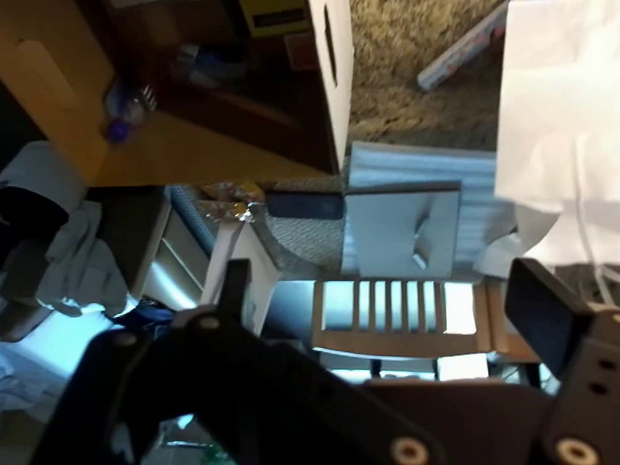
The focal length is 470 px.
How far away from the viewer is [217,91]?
79.8 centimetres

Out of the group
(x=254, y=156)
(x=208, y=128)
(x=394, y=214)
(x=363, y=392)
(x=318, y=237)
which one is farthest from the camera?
(x=318, y=237)

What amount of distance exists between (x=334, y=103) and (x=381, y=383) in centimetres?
50.6

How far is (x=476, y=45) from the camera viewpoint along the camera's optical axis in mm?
704

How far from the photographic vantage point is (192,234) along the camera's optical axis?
272.6 cm

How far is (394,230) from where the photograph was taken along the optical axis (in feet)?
3.052

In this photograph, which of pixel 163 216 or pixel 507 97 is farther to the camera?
pixel 163 216

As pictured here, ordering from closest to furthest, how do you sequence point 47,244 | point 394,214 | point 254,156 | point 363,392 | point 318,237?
point 363,392 → point 254,156 → point 394,214 → point 318,237 → point 47,244

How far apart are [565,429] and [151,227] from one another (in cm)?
237.7

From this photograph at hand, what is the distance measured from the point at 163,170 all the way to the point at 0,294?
2.073 metres

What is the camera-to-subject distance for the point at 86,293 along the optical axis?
6.953 ft

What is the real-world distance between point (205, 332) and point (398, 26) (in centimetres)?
72.1

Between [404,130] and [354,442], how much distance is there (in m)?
0.717

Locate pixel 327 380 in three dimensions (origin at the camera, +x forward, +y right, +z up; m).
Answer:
(0.088, 0.003, -0.028)

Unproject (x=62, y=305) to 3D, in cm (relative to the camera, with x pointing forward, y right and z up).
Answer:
(215.5, -114.3, -33.6)

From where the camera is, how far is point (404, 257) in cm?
100.3

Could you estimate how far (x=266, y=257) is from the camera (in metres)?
1.094

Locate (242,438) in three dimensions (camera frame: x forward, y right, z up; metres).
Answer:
(0.099, -0.014, -0.043)

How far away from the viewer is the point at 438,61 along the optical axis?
743 millimetres

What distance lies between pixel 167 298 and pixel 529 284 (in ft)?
7.871

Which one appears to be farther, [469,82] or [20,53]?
[469,82]

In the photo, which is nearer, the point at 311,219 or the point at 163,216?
the point at 311,219

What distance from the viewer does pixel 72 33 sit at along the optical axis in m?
0.677
